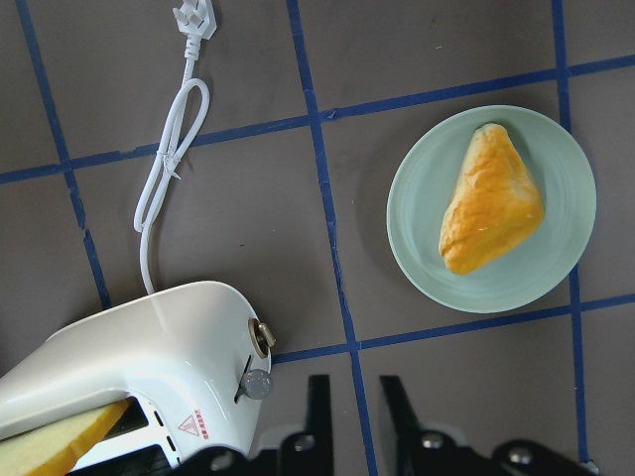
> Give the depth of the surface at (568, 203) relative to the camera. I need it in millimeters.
454 millimeters
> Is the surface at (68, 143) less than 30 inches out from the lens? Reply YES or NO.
YES
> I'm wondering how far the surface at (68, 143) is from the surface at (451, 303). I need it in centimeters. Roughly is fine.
41 centimeters
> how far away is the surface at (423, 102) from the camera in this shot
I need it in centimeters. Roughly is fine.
44 centimeters
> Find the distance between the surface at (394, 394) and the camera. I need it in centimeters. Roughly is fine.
14 centimeters
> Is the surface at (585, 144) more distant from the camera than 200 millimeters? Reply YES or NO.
YES
